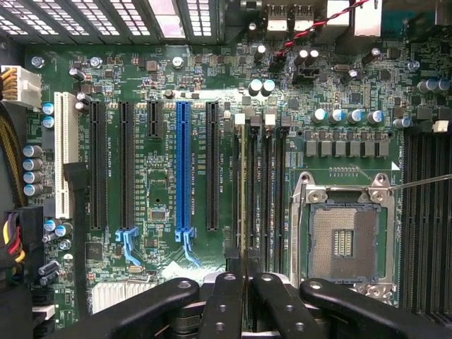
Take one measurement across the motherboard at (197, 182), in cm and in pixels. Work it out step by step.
Real size ≈ 26.6 cm
Edges: (30, 187), (401, 177)
Size in pixels = sqrt((401 - 30)^2 + (187 - 177)^2) = 371 px
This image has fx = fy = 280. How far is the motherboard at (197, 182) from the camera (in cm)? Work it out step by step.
Depth = focal length * real size / size in pixels = 280 * 26.6 / 371 = 20.1 cm
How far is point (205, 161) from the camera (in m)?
0.201
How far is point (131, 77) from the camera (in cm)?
19.9
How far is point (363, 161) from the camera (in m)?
0.202
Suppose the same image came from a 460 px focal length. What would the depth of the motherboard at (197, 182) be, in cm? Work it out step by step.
Depth = focal length * real size / size in pixels = 460 * 26.6 / 371 = 33.0 cm
